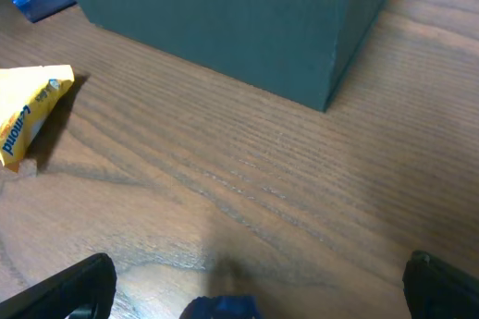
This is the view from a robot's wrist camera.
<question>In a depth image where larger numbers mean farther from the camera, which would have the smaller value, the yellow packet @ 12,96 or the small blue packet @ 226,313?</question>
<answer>the small blue packet</answer>
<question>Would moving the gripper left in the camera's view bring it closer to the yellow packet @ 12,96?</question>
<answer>yes</answer>
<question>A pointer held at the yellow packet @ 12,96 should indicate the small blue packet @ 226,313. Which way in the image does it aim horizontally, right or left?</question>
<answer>right</answer>
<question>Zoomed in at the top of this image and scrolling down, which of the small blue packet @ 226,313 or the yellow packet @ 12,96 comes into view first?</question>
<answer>the yellow packet</answer>
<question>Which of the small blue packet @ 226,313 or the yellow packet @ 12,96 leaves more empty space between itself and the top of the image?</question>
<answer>the small blue packet</answer>
